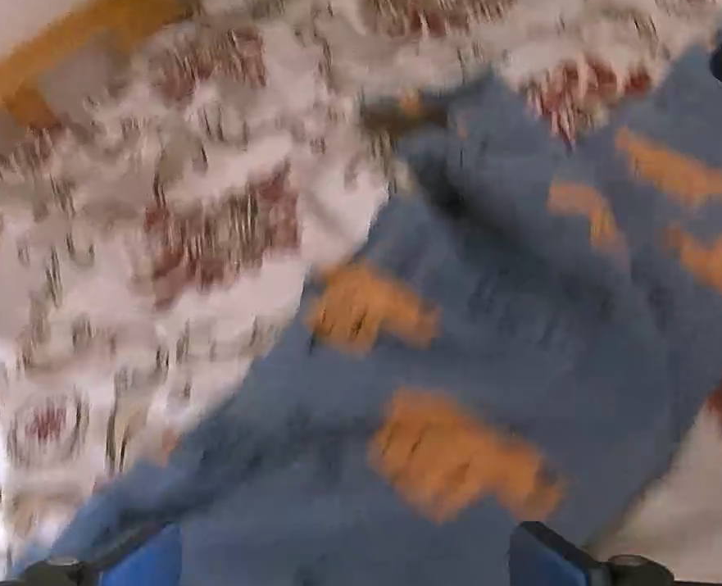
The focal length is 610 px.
The z-distance from the camera to the spot at (623, 470) is 21 centimetres.
The depth gap between the spot at (192, 513) and the farther spot at (623, 138) is 13 centimetres.
Depth-wise, the spot at (330, 29) exceeds the spot at (309, 399) by 36 centimetres.
The spot at (87, 492) sits 30 centimetres from the camera.
From where the picture was taken, the spot at (315, 38) is about 66 centimetres away.
